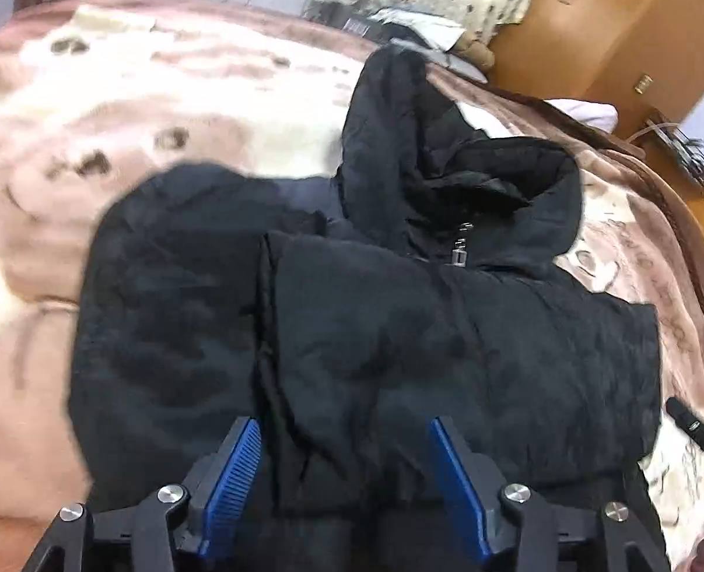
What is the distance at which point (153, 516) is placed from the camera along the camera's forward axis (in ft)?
0.188

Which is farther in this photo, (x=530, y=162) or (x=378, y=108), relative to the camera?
(x=530, y=162)

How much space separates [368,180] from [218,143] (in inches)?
6.04

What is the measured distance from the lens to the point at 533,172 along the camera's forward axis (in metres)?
0.346

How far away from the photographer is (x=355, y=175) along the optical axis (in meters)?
0.270

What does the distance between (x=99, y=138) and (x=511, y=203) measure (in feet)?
1.236

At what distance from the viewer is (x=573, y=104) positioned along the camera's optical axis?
929mm

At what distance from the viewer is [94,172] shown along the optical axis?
8.95 inches

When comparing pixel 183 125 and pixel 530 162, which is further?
pixel 530 162

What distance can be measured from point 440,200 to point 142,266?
0.723 ft

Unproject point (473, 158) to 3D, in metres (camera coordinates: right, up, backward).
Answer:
(0.137, 0.148, -0.376)

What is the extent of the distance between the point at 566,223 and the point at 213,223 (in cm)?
33.5

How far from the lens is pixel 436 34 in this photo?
48.15 inches

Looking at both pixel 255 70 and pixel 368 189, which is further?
pixel 255 70

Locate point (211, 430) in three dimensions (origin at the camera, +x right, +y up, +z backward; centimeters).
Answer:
(-5.7, -5.6, -12.7)

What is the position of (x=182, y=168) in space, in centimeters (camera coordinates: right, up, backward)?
(-8.8, 6.4, -16.7)

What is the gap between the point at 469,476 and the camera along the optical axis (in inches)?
3.03

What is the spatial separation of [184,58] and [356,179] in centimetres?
37.6

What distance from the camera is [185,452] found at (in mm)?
118

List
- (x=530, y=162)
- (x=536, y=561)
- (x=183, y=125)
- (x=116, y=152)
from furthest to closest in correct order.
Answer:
(x=530, y=162), (x=183, y=125), (x=116, y=152), (x=536, y=561)

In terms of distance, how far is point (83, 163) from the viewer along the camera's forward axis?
228 mm

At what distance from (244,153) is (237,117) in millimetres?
65

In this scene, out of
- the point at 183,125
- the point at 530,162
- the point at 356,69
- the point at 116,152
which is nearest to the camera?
the point at 116,152
